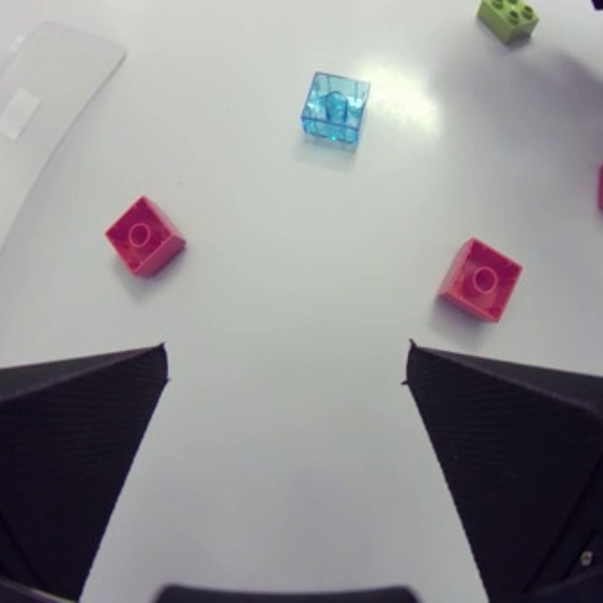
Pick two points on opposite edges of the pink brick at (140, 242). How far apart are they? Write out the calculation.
Physical size ≈ 3.5 cm
Opposite edges: (121, 263), (165, 218)
Apparent size = √((165 - 121)² + (263 - 218)²) = 63 px
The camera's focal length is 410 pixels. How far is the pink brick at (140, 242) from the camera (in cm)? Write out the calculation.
Depth = focal length · physical size / apparent size = 410 · 3.5 / 63 = 22.8 cm
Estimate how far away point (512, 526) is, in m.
0.053
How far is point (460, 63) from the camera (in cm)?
22.6
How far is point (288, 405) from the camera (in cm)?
20.4
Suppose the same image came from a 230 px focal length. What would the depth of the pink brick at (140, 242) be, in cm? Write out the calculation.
Depth = focal length · physical size / apparent size = 230 · 3.5 / 63 = 12.8 cm
